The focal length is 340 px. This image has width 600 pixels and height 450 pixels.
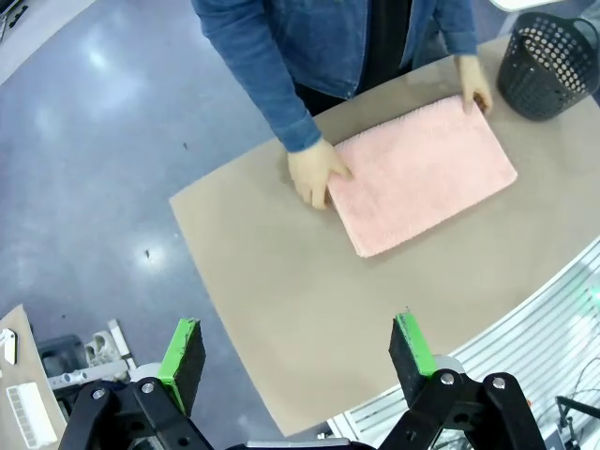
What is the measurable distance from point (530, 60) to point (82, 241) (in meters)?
2.200

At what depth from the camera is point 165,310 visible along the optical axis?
1.625 m

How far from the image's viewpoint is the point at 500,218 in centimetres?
66.6

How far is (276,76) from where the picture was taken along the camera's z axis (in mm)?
530

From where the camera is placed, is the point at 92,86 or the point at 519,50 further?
the point at 92,86

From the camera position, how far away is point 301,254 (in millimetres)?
703

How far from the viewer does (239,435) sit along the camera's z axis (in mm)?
1476

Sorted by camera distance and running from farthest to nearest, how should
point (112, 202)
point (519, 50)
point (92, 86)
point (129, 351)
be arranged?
point (92, 86)
point (112, 202)
point (129, 351)
point (519, 50)

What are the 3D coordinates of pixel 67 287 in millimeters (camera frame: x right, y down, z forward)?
(-1415, 345, 1717)

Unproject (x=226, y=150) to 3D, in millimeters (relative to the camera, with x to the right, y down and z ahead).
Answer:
(-384, -424, 1735)

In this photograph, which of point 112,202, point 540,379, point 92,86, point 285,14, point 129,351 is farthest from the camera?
point 92,86

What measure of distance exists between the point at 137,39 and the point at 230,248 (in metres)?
2.174

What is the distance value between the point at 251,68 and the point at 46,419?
129.8 centimetres

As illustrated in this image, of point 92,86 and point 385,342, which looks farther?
point 92,86

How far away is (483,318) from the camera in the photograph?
633 mm

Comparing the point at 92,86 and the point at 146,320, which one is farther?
the point at 92,86

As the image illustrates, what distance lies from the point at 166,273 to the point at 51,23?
2761 millimetres

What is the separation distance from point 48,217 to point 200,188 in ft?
5.877

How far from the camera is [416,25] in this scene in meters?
0.583

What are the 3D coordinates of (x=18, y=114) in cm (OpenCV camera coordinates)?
(-240.3, -99.2, 206.2)

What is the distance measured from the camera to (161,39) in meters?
1.961

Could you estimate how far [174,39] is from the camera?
1943mm

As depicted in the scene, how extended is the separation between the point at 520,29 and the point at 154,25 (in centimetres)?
237.9
